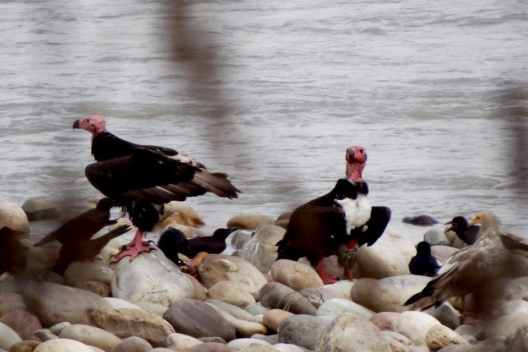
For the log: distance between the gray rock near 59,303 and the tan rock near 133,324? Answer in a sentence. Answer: A string stretched from the gray rock near 59,303 to the tan rock near 133,324 would measure 0.9 ft.
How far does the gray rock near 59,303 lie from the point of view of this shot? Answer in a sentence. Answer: From the viewpoint of this photo, the gray rock near 59,303 is 15.3 ft away.
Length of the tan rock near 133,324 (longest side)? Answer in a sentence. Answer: In real life, the tan rock near 133,324 is about 1.0 ft long.
